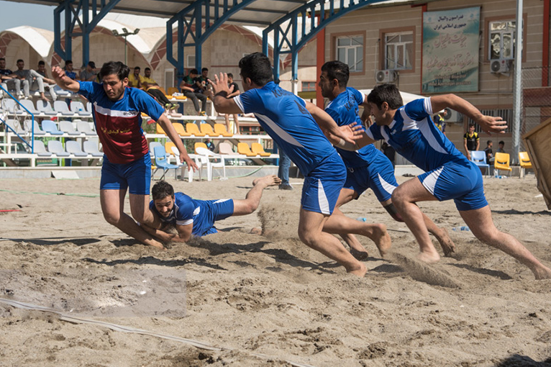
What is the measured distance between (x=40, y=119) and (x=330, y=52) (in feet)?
53.4

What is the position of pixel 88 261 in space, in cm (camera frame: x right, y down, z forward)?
(-162, 68, 581)

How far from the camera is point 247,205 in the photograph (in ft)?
23.0

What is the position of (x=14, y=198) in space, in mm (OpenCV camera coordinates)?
(-4404, 248, 11295)

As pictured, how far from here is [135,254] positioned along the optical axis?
20.3 feet

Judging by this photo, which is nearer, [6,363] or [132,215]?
[6,363]

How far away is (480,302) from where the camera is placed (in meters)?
4.50

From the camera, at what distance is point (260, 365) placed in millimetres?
3139

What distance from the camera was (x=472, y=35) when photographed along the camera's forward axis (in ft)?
90.4

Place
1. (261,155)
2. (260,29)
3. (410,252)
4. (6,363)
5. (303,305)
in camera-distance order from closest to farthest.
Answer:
1. (6,363)
2. (303,305)
3. (410,252)
4. (261,155)
5. (260,29)

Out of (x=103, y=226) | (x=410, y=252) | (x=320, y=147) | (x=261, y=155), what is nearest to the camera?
(x=320, y=147)

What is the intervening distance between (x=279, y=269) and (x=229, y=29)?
37.5 metres

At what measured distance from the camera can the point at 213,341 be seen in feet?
11.8

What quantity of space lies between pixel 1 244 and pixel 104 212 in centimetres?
102

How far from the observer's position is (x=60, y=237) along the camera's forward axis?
23.1 ft

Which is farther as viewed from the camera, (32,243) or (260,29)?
(260,29)

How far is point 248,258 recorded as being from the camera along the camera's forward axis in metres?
6.06

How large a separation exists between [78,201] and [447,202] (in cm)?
629

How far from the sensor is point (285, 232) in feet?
24.1

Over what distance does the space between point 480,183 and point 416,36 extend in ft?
81.9

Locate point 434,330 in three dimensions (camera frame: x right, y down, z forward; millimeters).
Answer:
(902, 833, 3801)

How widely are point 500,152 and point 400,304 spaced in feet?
61.0

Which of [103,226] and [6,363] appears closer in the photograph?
[6,363]
